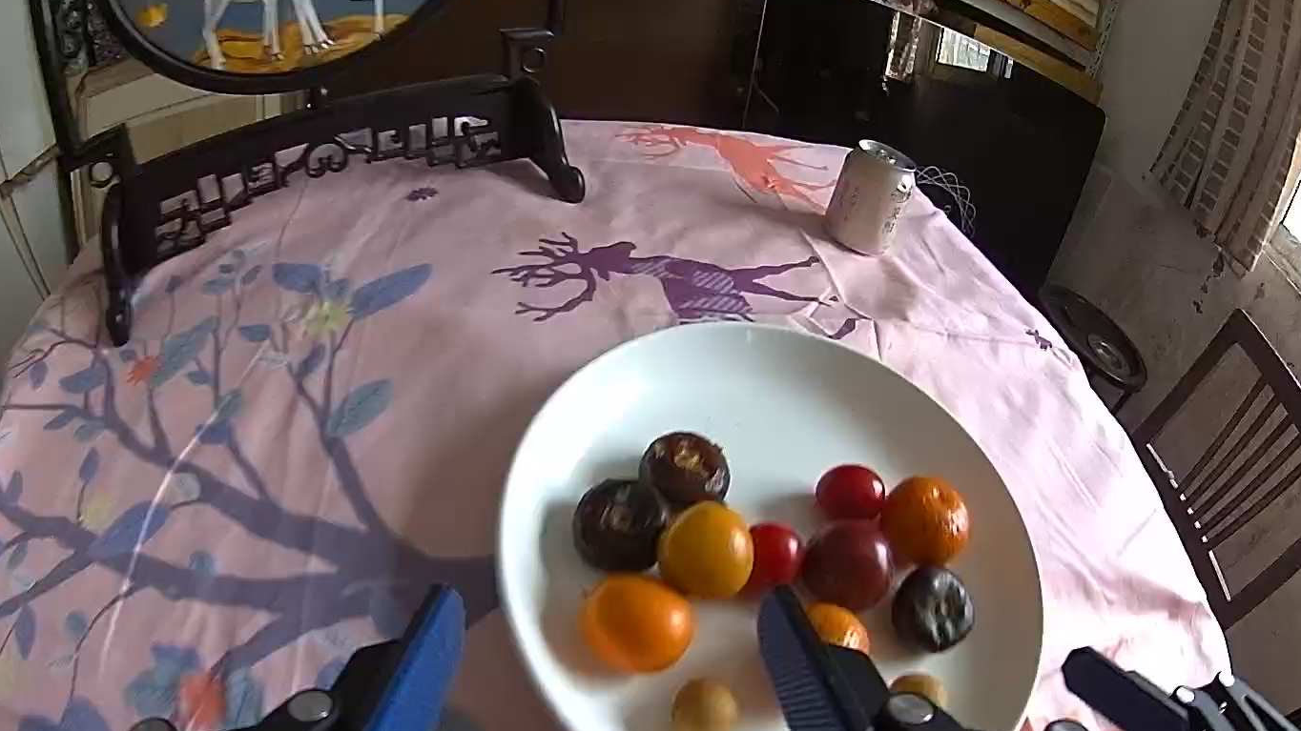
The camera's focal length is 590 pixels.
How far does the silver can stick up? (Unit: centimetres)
approximately 8.1 centimeters

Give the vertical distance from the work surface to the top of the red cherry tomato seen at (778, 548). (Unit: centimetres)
approximately 3.3 centimeters

